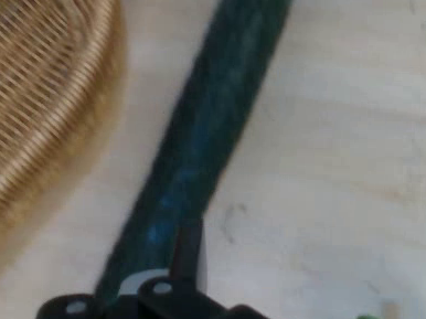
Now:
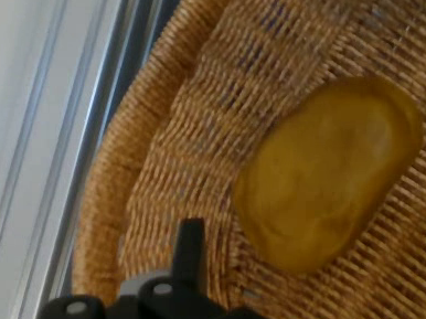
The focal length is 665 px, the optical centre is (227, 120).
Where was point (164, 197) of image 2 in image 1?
out of view
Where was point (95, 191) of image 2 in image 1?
out of view
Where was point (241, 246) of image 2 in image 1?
out of view
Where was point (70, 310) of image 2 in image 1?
on the gripper
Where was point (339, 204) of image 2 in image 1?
out of view
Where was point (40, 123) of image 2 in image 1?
out of view
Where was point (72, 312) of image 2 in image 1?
on the gripper
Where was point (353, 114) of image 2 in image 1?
out of view
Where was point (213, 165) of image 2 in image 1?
out of view
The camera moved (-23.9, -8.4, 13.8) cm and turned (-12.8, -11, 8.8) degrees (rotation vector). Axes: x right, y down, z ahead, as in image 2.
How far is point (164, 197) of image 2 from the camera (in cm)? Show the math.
In image 1: out of view, so can't triangulate
Estimated depth: about 31.6 cm
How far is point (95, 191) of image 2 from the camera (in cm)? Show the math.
In image 1: out of view, so can't triangulate
Estimated depth: about 29.1 cm
